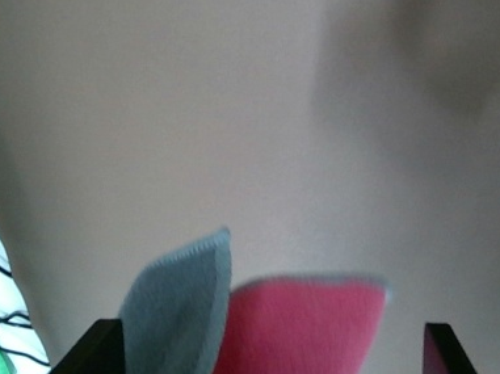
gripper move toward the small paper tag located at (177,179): No small paper tag visible.
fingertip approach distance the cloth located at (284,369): 0.7 cm.
